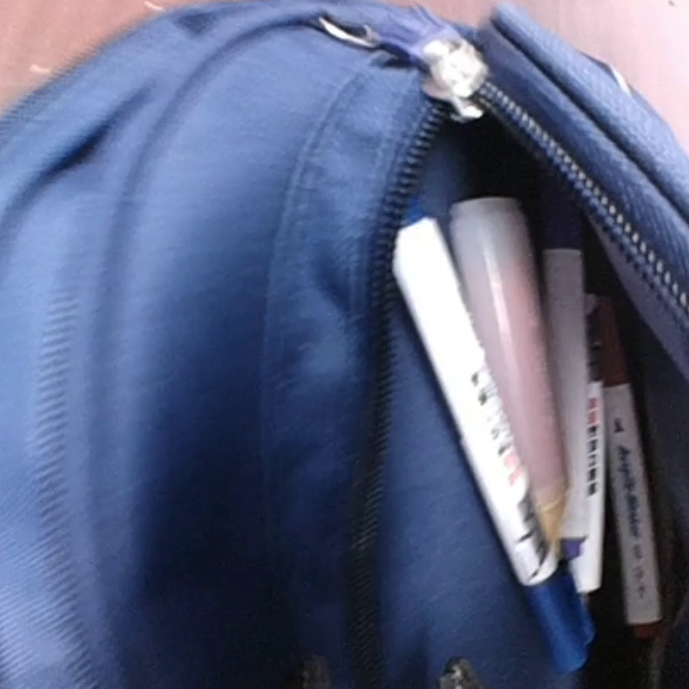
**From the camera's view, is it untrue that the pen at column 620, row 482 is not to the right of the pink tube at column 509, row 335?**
yes

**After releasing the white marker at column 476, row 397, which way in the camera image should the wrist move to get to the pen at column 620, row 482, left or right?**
right

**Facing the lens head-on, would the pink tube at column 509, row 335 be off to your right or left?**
left

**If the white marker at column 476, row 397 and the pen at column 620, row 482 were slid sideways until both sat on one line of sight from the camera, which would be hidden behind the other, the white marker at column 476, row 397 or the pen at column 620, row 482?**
the pen

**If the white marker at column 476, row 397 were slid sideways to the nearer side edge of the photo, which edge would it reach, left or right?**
right

